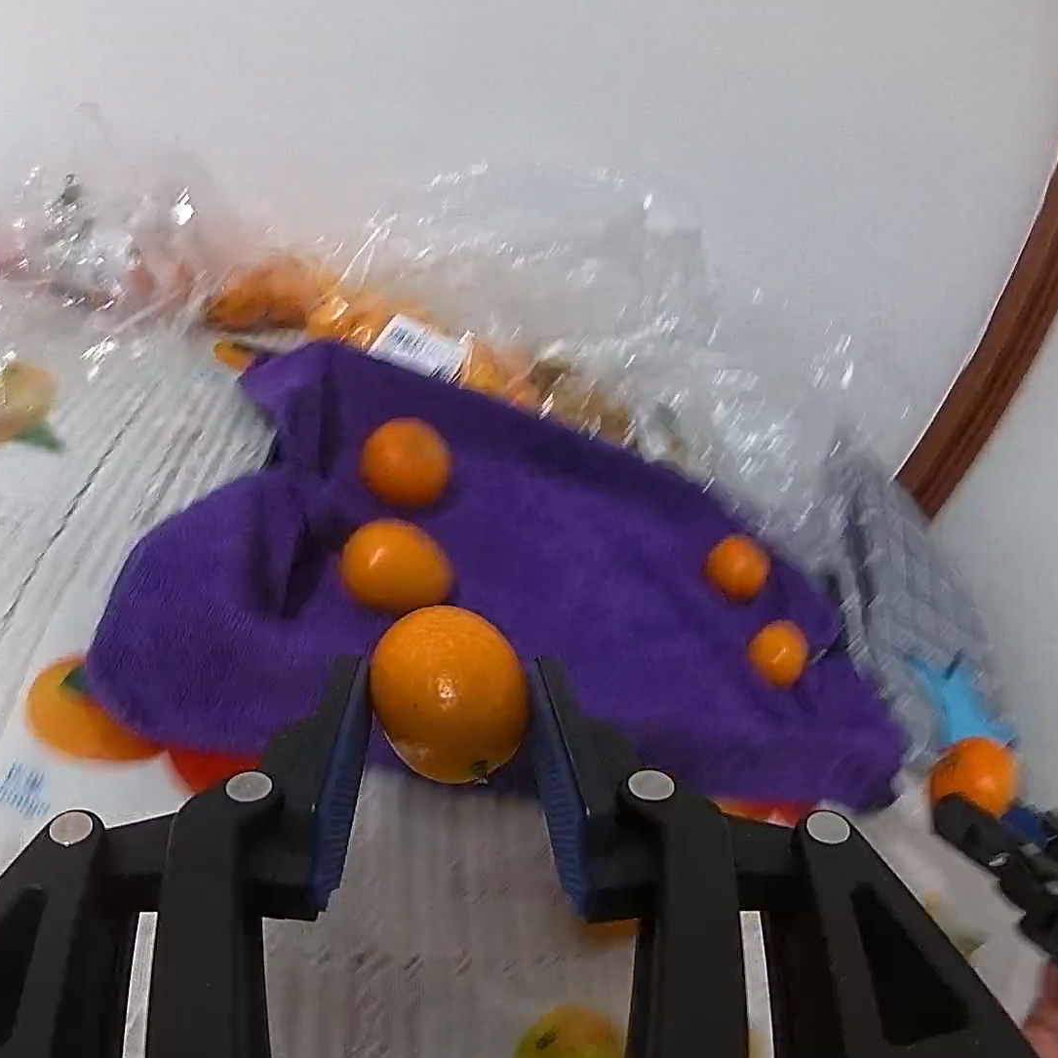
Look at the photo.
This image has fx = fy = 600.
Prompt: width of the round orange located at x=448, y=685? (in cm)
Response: 3.0

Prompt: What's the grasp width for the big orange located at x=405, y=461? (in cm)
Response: 4.1

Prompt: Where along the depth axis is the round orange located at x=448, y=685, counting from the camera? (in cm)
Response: 11.0

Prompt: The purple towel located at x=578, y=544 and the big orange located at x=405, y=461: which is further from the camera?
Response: purple towel

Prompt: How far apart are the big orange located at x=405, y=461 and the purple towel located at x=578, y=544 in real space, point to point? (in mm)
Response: 111

